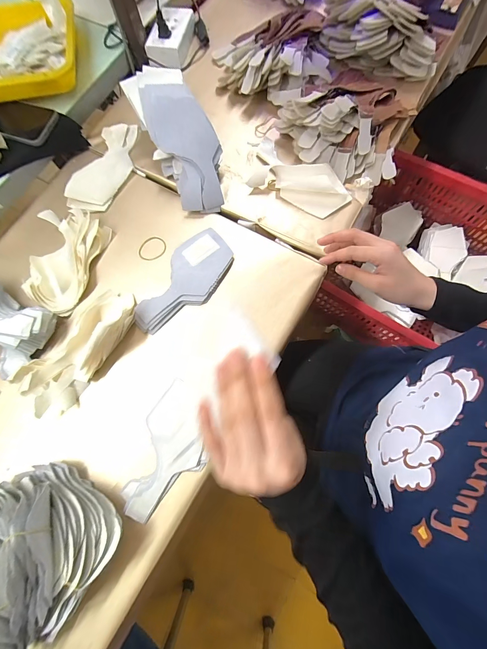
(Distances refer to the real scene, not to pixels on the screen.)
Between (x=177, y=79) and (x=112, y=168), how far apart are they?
18.9cm

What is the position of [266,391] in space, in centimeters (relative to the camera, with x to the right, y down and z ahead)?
(1.6, 4.7, 21.0)

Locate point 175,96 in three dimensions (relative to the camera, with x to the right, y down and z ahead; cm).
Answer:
(-11.3, -37.7, 49.2)

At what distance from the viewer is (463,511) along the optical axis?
19.1 centimetres

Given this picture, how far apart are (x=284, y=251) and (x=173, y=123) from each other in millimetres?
273

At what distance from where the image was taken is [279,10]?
65.7 centimetres

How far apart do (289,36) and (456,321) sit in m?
0.58

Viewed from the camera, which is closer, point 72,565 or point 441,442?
point 441,442

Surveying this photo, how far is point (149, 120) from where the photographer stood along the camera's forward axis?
48.7cm

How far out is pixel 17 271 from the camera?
1.700ft

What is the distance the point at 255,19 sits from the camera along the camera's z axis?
0.67 meters

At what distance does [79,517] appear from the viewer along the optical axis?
0.36 m

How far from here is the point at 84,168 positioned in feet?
1.76

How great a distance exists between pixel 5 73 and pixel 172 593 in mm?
1358

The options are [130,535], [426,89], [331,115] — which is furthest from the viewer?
[426,89]

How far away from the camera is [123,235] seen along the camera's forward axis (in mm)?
522

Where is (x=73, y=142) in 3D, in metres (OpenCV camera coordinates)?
(-0.316, -0.340, 0.555)

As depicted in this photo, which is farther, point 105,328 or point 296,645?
point 296,645

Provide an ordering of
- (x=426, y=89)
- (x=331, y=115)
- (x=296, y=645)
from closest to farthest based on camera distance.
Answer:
(x=331, y=115) < (x=426, y=89) < (x=296, y=645)

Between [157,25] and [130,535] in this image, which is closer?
[130,535]

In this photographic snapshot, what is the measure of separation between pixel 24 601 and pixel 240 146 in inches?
27.71

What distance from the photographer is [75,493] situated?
37.2 centimetres

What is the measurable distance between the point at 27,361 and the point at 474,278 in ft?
3.16
